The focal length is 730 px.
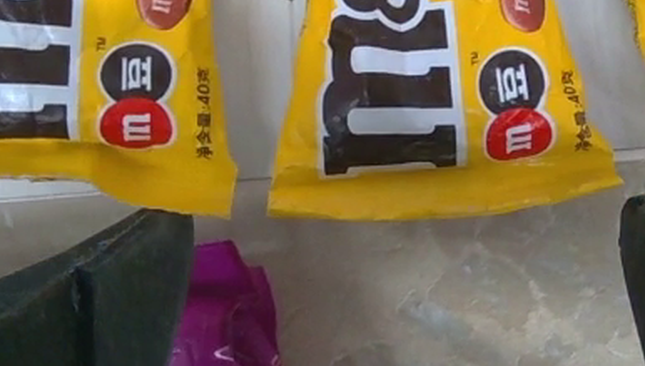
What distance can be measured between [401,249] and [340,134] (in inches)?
3.42

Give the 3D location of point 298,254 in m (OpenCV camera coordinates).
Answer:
(-0.006, 0.021, 0.217)

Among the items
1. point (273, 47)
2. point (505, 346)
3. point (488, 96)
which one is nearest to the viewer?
point (488, 96)

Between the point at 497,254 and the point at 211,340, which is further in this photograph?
the point at 497,254

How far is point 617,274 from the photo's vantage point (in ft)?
0.682

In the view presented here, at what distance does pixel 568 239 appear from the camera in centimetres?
21.0

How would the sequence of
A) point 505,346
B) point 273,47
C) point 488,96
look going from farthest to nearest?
1. point 505,346
2. point 273,47
3. point 488,96

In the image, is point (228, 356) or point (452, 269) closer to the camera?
point (228, 356)

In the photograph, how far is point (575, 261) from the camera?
0.209m

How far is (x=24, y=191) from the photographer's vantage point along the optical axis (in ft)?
0.518

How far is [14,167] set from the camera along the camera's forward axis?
0.449ft

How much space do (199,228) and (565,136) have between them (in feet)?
0.401

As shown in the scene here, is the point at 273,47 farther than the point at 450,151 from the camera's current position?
Yes

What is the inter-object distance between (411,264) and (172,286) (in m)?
0.090

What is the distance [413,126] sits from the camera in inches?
5.17

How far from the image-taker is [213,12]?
159 mm

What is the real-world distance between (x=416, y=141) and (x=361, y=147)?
0.034 ft

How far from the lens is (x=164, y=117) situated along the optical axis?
0.456ft

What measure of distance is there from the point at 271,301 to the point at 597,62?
114 mm

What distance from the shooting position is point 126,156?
138mm

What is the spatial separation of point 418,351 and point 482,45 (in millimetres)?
109

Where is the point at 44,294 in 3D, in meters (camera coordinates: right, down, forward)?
(-0.035, 0.014, 0.098)

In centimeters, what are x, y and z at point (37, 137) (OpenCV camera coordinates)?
(-5.0, -0.8, 13.6)
